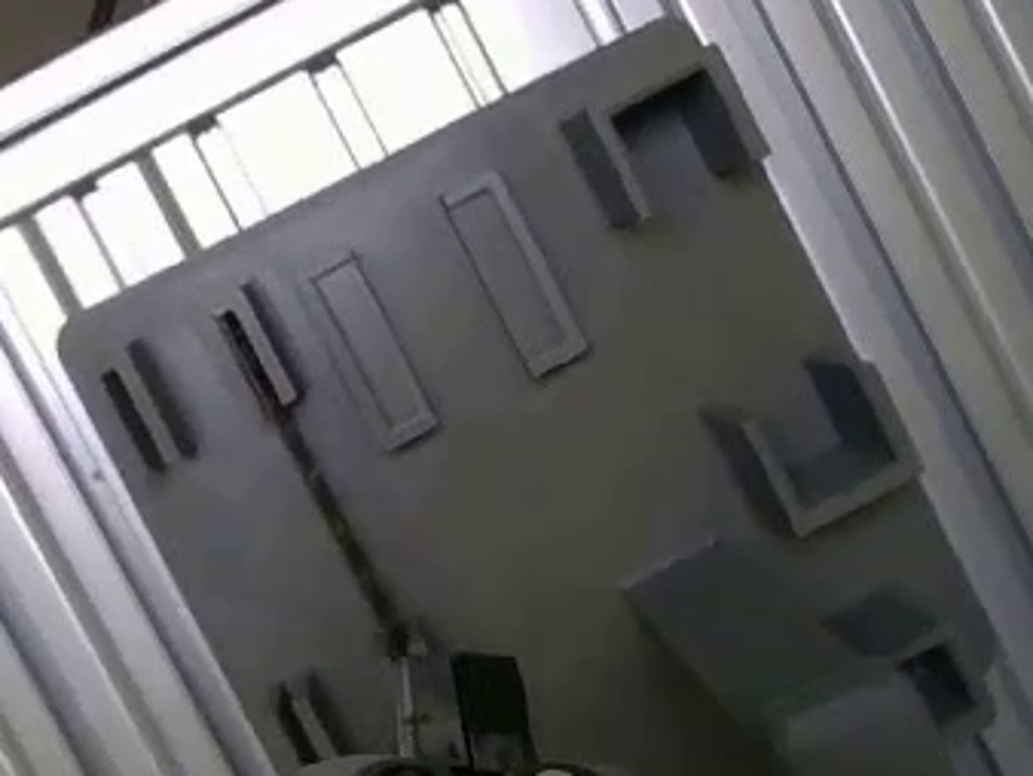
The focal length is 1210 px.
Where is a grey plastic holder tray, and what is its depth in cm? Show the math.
Location: (551, 346)
Opposite edges: (245, 699), (878, 379)
Apparent size = √((878 − 245)² + (699 − 379)²) = 709 px
Actual size ≈ 19.8 cm
Distance from the camera = focal length × actual size ÷ apparent size = 1210 × 19.8 ÷ 709 = 33.8 cm
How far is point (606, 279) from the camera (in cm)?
34.8
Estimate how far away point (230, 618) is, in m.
0.35
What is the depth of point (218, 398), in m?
0.35
